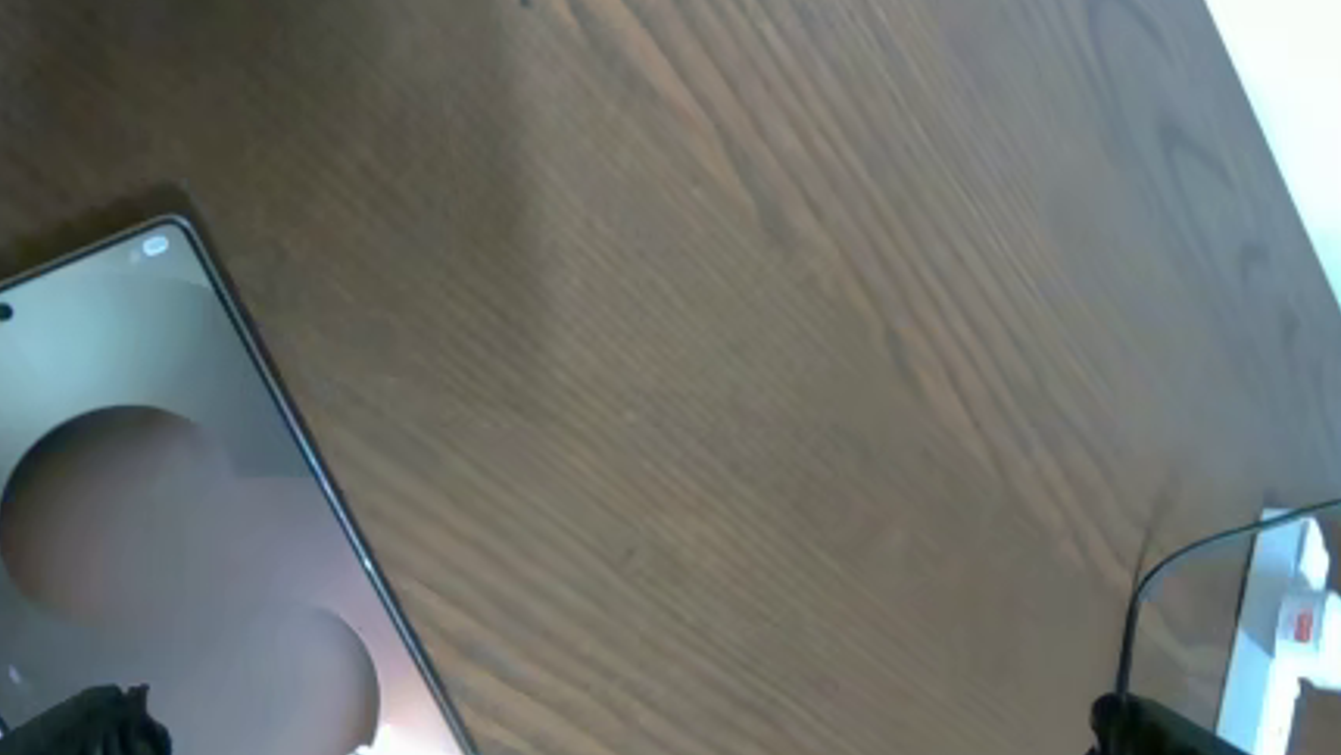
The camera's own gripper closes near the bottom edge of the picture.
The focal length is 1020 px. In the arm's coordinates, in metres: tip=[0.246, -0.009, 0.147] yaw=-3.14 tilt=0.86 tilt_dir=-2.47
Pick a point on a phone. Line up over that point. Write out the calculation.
Phone: pixel (48, 441)
Going straight down, the gripper lands at: (138, 565)
Error right in the picture ≈ -0.018 m
Error up in the picture ≈ 0.026 m
Picture right, in the arm's axes = (cos(yaw), sin(yaw)) = (cos(-3.14), sin(-3.14)) = (-1.000, -0.002)
Picture up, in the arm's axes = (-sin(yaw), cos(yaw)) = (0.002, -1.000)
Move = error right * picture right + error up * picture up = -0.018 * (-1.000, -0.002) + 0.026 * (0.002, -1.000) = (0.018, -0.026) m
Target = tip + move = (0.246, -0.009) + (0.018, -0.026) = (0.264, -0.035) m
Length of the move = sqrt(0.018^2 + (-0.026)^2) = 0.032 m
Lined up to begin with (within 0.02 m)? 0.032 >= 0.02, so no
